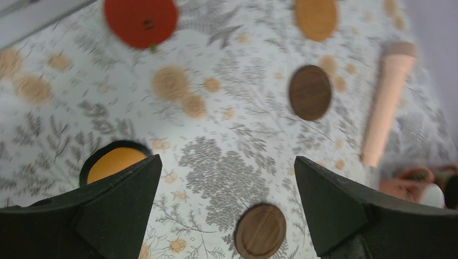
### whats the distance gripper tips -> the pink stick at pixel (386, 102)
In mm, please. Just the number.
397

### Camera view: the red coaster at pixel (140, 21) left or right of the gripper?
left

### Need depth of the red coaster at pixel (140, 21) from the camera. In mm, please. Just the number.
275

